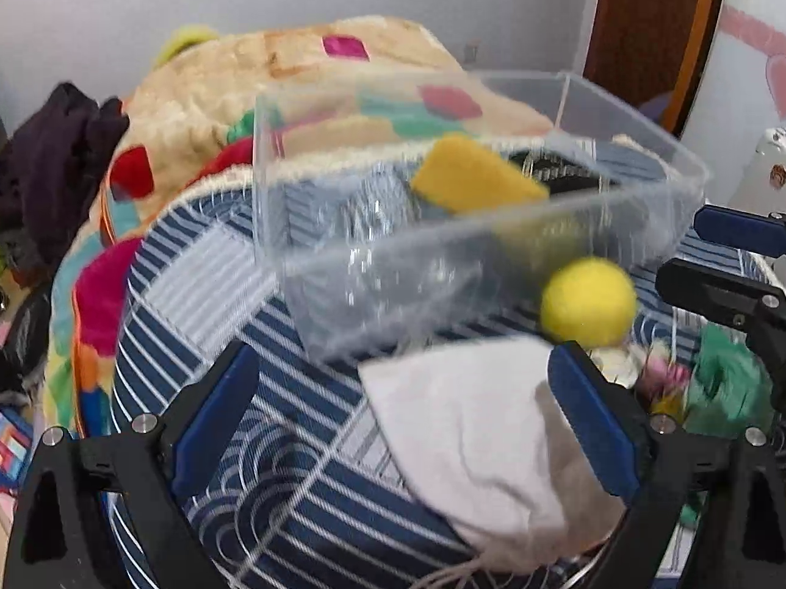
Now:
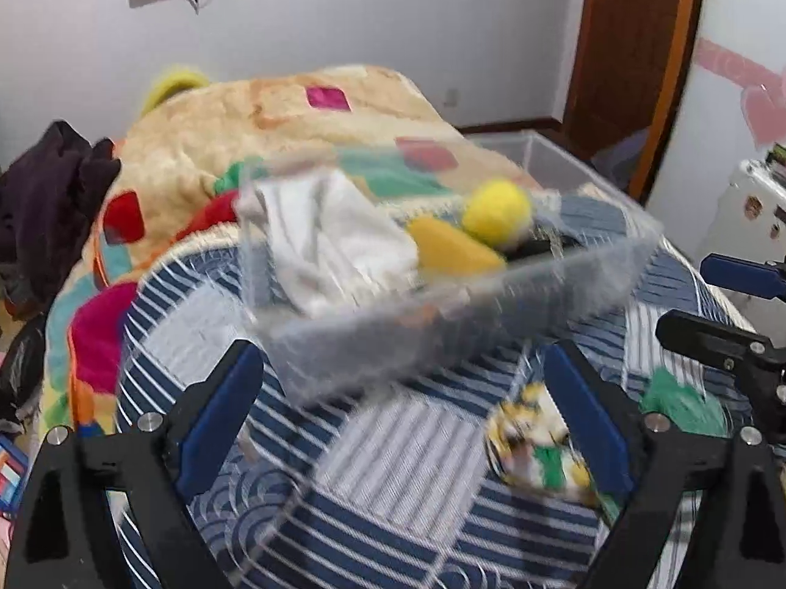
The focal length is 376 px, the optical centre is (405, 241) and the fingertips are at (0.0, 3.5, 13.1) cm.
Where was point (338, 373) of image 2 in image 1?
[364, 321]
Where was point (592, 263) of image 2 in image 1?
[635, 203]
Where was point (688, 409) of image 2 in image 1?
[745, 371]
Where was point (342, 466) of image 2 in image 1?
[369, 432]
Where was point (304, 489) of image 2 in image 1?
[324, 459]
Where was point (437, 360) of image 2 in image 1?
[474, 307]
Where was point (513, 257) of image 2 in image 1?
[555, 190]
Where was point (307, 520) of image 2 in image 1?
[327, 496]
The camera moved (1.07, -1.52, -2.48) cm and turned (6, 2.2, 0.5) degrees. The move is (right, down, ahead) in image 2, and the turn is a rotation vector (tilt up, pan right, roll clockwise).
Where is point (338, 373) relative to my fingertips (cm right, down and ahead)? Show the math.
Match in image 1: (364, 321)
Lens distortion: too large to triangulate
Estimated depth ≈ 17.5 cm
Right of the camera ≈ -3.3 cm
Down from the camera ≈ 6.5 cm
From the fingertips = (right, down, depth) − fingertips = (-3.3, 6.5, 17.5) − (0.0, 3.5, 13.1) = (-3.3, 3.0, 4.4) cm
Would the fingertips close on that exact spot? no
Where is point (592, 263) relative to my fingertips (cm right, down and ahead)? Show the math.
Match in image 1: (635, 203)
Lens distortion: too large to triangulate
Estimated depth ≈ 19.5 cm
Right of the camera ≈ 10.7 cm
Down from the camera ≈ 1.3 cm
From the fingertips = (right, down, depth) − fingertips = (10.7, 1.3, 19.5) − (0.0, 3.5, 13.1) = (10.7, -2.2, 6.4) cm
Would the fingertips close on that exact spot? no
